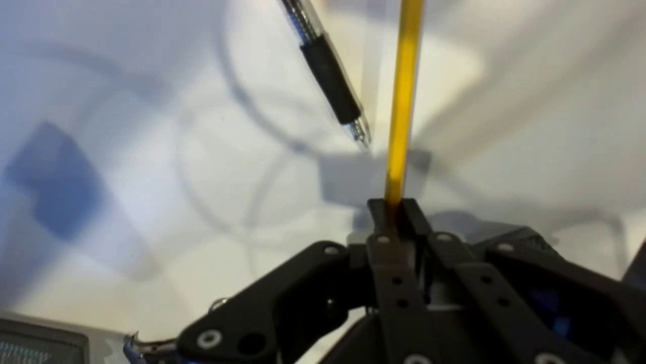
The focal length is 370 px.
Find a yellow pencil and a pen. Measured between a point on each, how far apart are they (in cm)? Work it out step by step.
Yellow pencil: pixel (405, 41), depth ≈ 13.8 cm
Pen: pixel (317, 48), depth ≈ 15.1 cm
Offset across the image ≈ 3.3 cm
Depth offset = 15.1 − 13.8 = 1.3 cm
Total distance = √(offset across the image² + depth offset²) = √(3.3² + 1.3²) = 3.5 cm
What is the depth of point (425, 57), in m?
0.160
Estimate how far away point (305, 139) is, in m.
0.180
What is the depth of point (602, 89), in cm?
16.7
